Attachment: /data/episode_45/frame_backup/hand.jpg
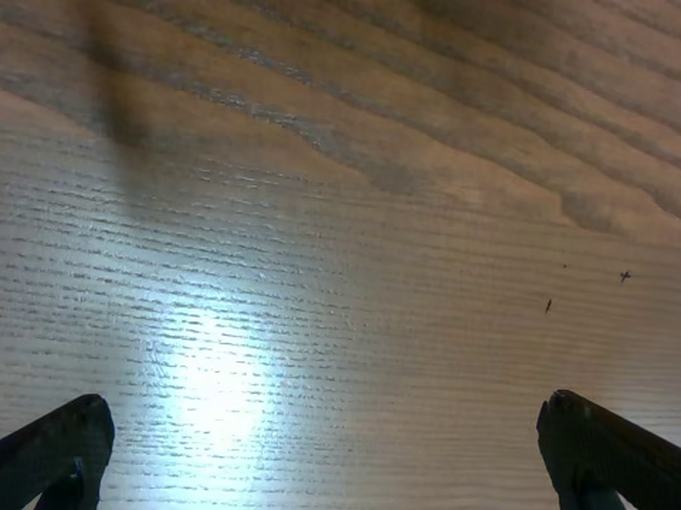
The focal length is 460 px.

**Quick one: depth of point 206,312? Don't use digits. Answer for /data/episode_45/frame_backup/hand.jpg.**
Sixteen centimetres.

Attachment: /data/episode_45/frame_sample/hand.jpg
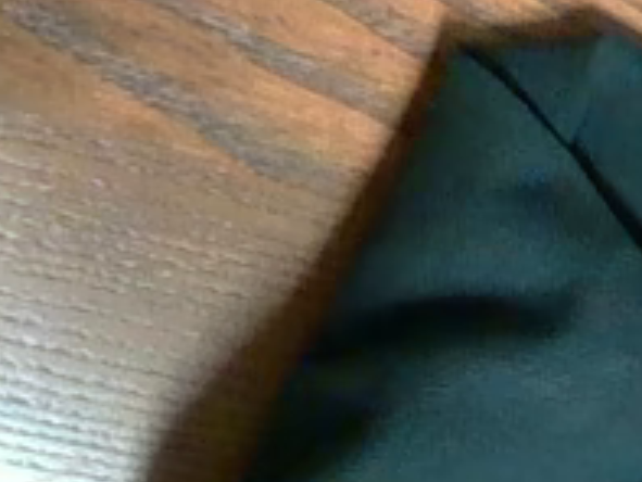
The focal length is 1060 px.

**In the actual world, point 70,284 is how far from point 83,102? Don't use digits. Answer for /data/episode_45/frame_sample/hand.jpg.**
Four centimetres.

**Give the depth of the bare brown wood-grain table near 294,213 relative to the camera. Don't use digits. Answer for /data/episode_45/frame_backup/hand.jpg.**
Sixteen centimetres.

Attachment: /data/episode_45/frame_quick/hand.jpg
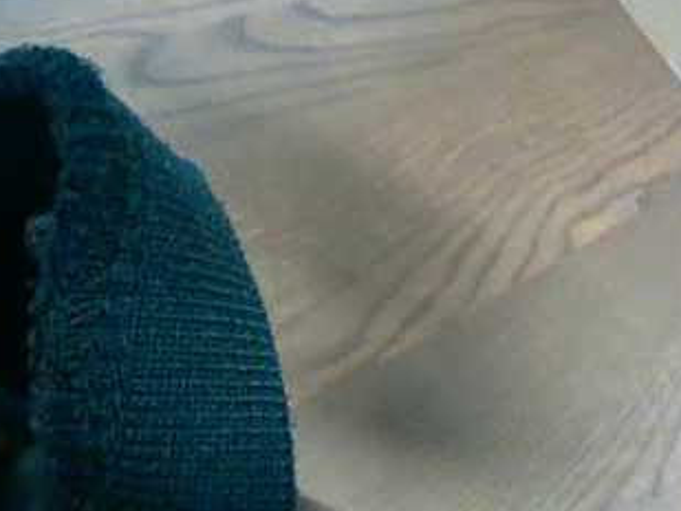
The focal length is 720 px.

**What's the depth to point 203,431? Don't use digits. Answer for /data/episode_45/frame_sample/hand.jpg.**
Twenty-three centimetres.

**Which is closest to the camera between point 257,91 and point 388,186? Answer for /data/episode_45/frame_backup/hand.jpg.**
Point 257,91.

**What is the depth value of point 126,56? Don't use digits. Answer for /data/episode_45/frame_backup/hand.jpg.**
Thirteen centimetres.

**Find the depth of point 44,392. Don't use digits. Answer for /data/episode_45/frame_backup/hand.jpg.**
Sixteen centimetres.

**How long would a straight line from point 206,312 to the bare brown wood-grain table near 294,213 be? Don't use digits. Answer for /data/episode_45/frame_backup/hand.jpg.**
Five centimetres.

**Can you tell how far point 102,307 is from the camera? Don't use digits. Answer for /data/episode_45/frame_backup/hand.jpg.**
Fifteen centimetres.

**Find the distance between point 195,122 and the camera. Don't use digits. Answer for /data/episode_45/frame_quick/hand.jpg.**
Fifty centimetres.

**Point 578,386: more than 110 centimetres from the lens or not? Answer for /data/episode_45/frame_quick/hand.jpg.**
No.

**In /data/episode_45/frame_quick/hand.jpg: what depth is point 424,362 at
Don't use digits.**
Fifty-one centimetres.

